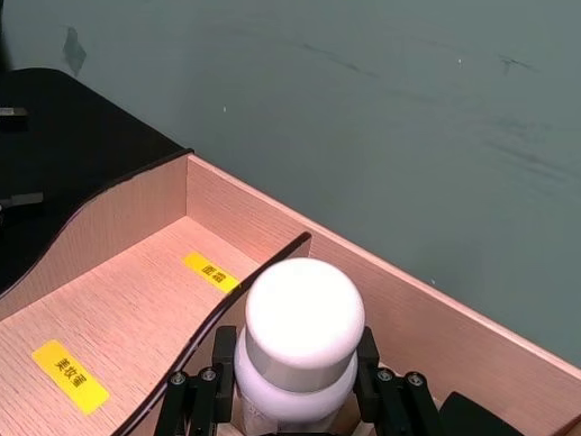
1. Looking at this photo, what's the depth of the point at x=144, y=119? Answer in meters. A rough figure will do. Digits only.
0.63
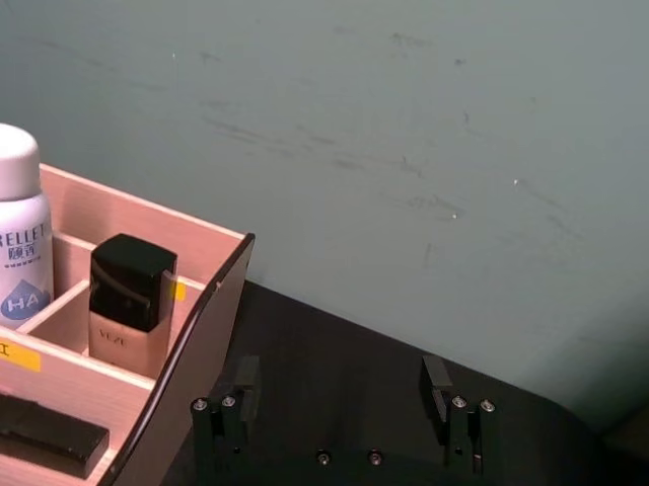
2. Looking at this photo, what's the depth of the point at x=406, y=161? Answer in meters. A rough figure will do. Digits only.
0.38
